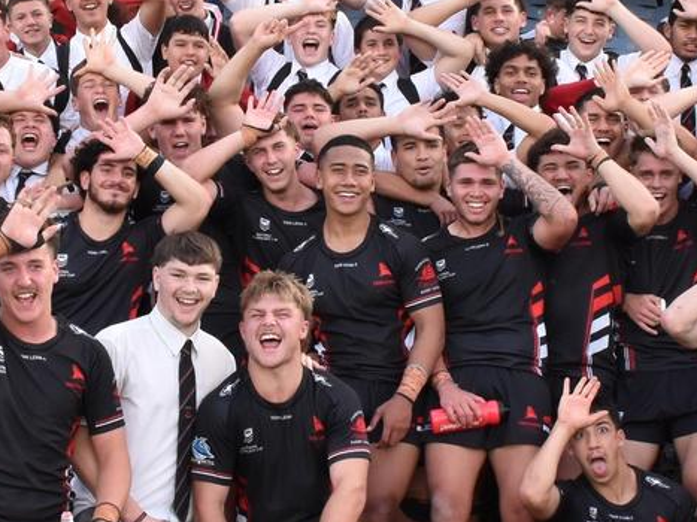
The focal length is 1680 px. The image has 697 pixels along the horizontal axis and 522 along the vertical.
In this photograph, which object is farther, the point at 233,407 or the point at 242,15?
the point at 242,15

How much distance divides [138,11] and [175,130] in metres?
2.26

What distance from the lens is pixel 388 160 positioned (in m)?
8.20

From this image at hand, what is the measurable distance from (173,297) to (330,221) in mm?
962

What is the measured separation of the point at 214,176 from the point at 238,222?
0.76ft

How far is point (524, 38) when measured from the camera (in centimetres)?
928

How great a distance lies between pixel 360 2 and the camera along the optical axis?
9384mm

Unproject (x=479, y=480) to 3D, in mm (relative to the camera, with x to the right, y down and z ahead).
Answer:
(570, 956, 7253)

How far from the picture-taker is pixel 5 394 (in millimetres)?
6206

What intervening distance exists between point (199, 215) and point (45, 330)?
1020 mm

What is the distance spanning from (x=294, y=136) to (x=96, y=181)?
3.63ft

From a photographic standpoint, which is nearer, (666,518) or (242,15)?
(666,518)

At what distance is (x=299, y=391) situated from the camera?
253 inches

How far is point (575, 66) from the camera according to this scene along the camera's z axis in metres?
9.08

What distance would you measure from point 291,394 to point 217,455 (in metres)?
0.37

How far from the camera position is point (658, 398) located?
7.10 meters

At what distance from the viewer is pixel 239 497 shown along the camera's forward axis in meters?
6.52

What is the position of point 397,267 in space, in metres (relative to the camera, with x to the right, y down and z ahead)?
(0.21, 0.03, 7.09)

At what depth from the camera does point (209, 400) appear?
6.44 meters

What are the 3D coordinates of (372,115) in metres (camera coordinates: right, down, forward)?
(0.11, -0.68, 7.94)
